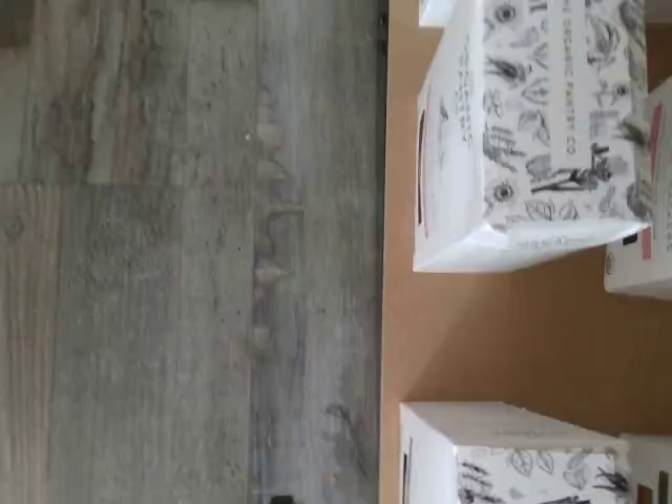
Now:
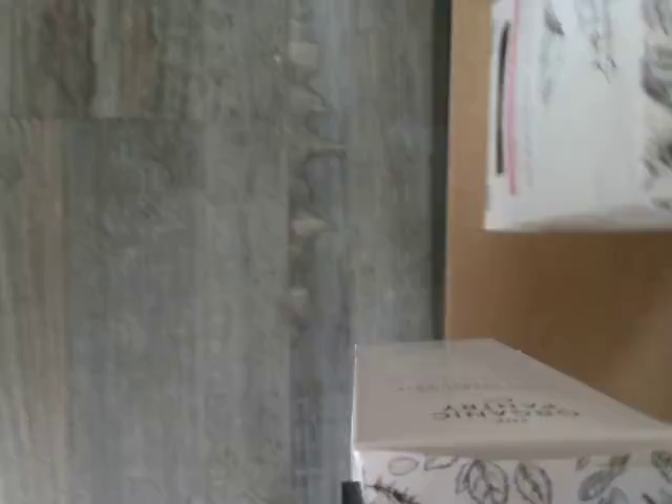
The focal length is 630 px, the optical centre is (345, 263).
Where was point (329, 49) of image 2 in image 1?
[289, 130]
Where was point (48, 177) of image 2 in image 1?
[46, 230]
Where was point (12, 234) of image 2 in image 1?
[10, 278]
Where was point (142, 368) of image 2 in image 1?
[118, 397]
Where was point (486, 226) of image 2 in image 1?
[413, 270]
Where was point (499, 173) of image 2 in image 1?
[419, 223]
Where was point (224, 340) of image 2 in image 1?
[192, 373]
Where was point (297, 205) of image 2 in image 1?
[261, 256]
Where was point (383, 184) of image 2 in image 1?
[334, 240]
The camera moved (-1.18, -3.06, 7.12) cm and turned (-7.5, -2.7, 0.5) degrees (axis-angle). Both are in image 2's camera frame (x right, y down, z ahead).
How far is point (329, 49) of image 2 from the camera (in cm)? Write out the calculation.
Same point in image 1: (289, 130)
Lens distortion: small
Without the rotation = (289, 130) rotated by (7.5, 2.7, -0.5) degrees = (316, 42)
Parallax in x = 316 - 329 = -13 px
Pixels from centre = 316 - 345 = -29 px
Depth = (focal length · move right - pixels from centre · move ahead) / parallax = (630 · (-1.18) - (-29) · 7.12) / (-13) = (-743.4 - (-206.48)) / (-13) = -536.92 / (-13) = 41.3 cm
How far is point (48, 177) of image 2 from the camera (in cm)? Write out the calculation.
Same point in image 1: (46, 230)
Lens distortion: small
Without the rotation = (46, 230) rotated by (7.5, 2.7, -0.5) degrees = (77, 150)
Parallax in x = 77 - 48 = 29 px
Pixels from centre = 77 - 345 = -268 px
Depth = (focal length · move right - pixels from centre · move ahead) / parallax = (630 · (-1.18) - (-268) · 7.12) / 29 = (-743.4 - (-1908.16)) / 29 = 1164.76 / 29 = 40.2 cm
